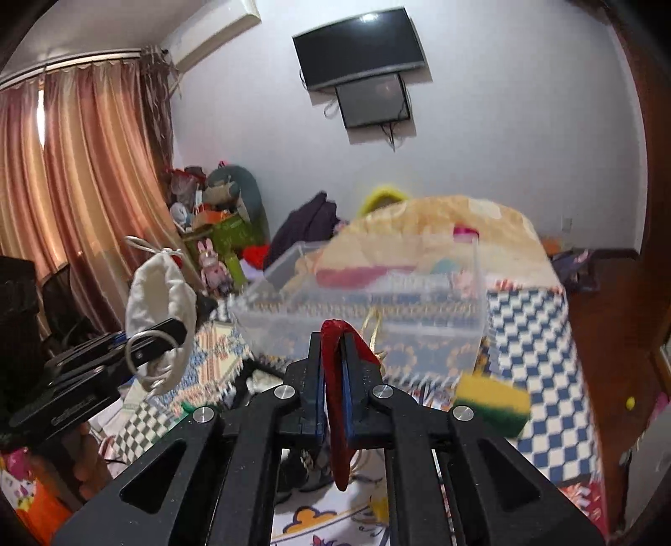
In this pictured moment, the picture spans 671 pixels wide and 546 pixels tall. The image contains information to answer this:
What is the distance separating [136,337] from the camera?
0.13m

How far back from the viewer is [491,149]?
1.17 m

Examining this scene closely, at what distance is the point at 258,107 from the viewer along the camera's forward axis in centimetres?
150.0

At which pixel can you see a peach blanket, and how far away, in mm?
[440, 227], 743 mm

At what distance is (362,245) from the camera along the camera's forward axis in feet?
1.14

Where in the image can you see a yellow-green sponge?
(493, 403)

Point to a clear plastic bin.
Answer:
[360, 311]

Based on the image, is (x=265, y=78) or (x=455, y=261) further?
(x=265, y=78)

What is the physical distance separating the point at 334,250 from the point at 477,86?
4.932 ft

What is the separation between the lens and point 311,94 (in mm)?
1361

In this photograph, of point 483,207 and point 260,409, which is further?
point 483,207

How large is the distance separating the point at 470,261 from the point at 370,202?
1.40m

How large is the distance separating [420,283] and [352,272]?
9.9 cm

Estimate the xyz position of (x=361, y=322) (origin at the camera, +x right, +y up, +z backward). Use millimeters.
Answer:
(27, -35, -205)

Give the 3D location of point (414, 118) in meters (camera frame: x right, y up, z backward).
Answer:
(0.511, 0.941, -1.251)

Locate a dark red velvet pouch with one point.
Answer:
[335,403]

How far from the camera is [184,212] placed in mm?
1781

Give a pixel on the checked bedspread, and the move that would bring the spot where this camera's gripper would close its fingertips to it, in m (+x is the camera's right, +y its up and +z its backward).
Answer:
[532, 336], offset (0.218, -0.024, -0.079)

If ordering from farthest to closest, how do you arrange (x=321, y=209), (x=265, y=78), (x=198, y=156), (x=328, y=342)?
(x=198, y=156) → (x=265, y=78) → (x=321, y=209) → (x=328, y=342)

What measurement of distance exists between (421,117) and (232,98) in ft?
4.45

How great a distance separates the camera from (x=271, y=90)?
1410 mm

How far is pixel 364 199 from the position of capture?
1.63 metres
